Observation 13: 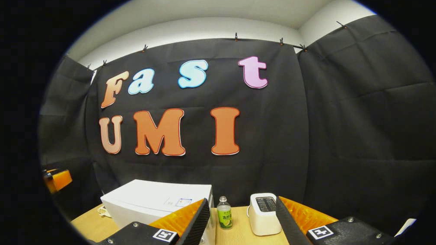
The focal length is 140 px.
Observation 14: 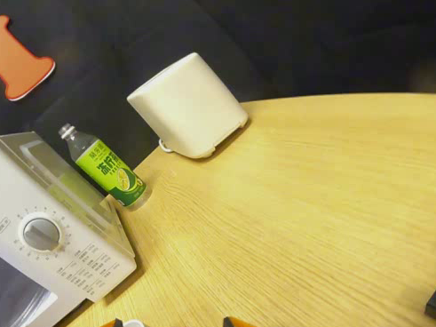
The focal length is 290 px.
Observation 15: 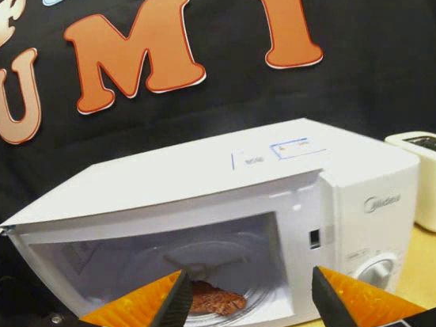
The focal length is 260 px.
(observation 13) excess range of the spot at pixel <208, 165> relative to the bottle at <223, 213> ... 335 millimetres
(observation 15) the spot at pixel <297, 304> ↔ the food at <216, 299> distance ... 115 millimetres
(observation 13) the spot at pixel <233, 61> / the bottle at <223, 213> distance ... 1000 millimetres
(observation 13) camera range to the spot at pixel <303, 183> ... 748 millimetres
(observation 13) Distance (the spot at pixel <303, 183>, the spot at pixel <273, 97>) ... 720 millimetres
